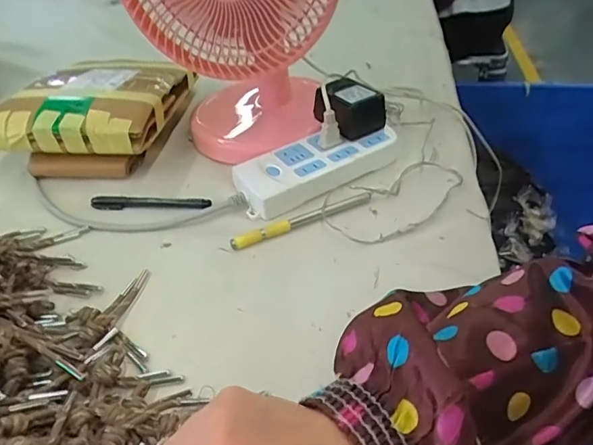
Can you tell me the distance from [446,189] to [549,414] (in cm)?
26.7

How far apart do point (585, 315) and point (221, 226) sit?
1.056 ft

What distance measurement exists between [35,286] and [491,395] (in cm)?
38.8

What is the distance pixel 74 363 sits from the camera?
1.184 ft

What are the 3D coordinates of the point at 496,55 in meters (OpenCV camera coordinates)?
(0.591, -0.494, 1.427)

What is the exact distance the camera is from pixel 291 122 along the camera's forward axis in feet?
2.13

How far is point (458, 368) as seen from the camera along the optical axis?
0.859 feet

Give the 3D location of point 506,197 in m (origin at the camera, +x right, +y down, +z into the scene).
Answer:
(0.528, -0.064, 1.214)

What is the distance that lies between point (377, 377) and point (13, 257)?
1.219 feet

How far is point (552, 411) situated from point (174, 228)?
1.172ft

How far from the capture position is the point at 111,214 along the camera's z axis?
515 millimetres

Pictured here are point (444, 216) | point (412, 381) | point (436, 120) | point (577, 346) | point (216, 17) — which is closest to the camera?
point (412, 381)

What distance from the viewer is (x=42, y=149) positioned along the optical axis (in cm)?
55.2

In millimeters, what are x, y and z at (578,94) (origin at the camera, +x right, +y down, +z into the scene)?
(689, -313, 1182)

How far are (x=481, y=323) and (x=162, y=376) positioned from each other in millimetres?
230

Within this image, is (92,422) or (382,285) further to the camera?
(382,285)

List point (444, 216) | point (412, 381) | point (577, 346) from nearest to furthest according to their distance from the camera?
point (412, 381) → point (577, 346) → point (444, 216)

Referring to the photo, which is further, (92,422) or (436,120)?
(436,120)

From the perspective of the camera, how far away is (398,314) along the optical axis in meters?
0.26

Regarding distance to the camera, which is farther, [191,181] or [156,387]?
[191,181]

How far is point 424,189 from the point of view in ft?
1.66

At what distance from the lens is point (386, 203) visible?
49.4cm

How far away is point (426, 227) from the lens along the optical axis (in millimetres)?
452
